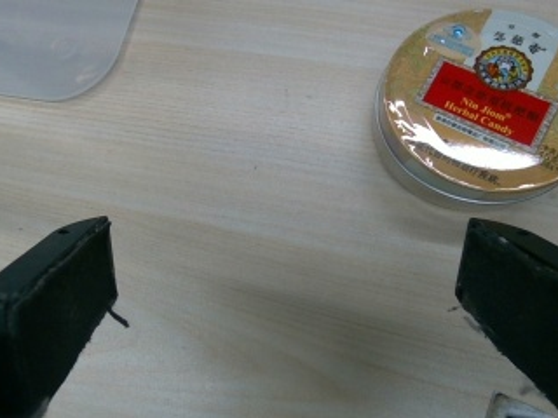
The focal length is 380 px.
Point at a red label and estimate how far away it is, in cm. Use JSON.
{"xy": [510, 114], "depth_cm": 12.2}
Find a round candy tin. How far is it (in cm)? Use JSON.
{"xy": [492, 100], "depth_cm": 12.5}
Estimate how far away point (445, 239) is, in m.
0.14
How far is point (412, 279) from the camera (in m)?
0.14
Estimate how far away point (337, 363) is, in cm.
13.1
